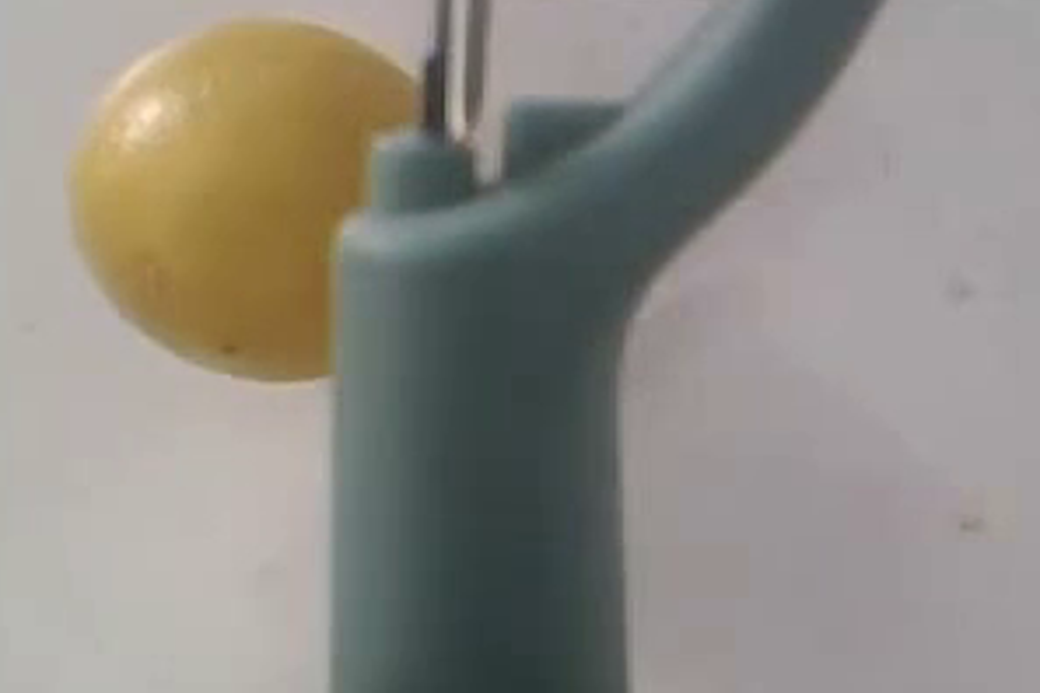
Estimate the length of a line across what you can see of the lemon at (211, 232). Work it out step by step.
Physical size ~ 5.3 cm
Edges: (171, 349), (284, 21)
Apparent size = sqrt((284 - 171)**2 + (349 - 21)**2) = 347 px
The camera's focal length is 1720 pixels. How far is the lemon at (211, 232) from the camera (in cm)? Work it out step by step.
Depth = focal length * physical size / apparent size = 1720 * 5.3 / 347 = 26.3 cm
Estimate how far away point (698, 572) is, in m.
0.273
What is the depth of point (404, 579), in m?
0.104
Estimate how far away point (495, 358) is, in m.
0.103
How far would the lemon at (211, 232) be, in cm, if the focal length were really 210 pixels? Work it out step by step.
Depth = focal length * physical size / apparent size = 210 * 5.3 / 347 = 3.2 cm
